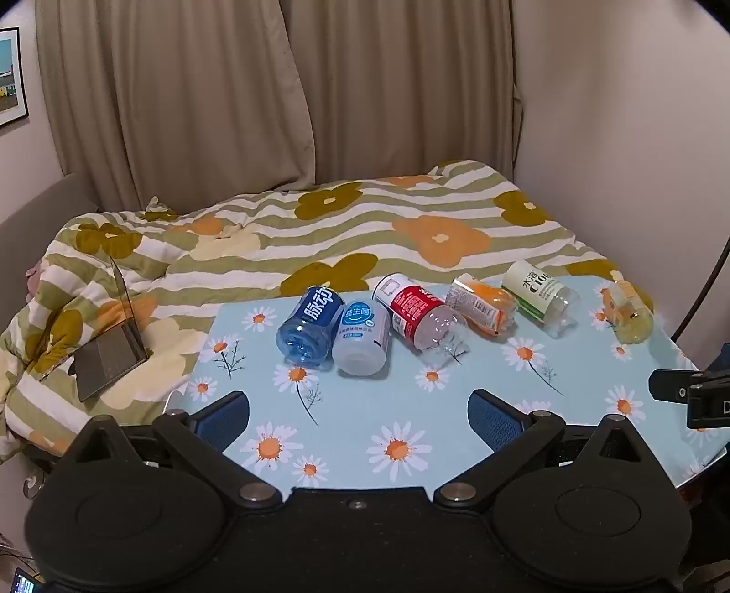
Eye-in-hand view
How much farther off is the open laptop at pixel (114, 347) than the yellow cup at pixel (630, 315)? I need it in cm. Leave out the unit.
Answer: 36.9
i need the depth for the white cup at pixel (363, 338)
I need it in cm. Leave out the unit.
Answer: 35.9
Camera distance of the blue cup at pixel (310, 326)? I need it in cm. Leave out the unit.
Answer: 38.2
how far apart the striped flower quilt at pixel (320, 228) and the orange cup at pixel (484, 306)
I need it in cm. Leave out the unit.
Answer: 78.1
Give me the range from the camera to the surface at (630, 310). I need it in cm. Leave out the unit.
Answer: 36.1
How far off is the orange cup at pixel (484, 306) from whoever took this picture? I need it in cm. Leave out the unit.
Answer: 39.7
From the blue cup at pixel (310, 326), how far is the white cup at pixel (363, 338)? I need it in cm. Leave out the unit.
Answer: 6.4
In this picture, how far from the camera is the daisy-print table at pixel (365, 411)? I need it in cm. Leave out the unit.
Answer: 35.6
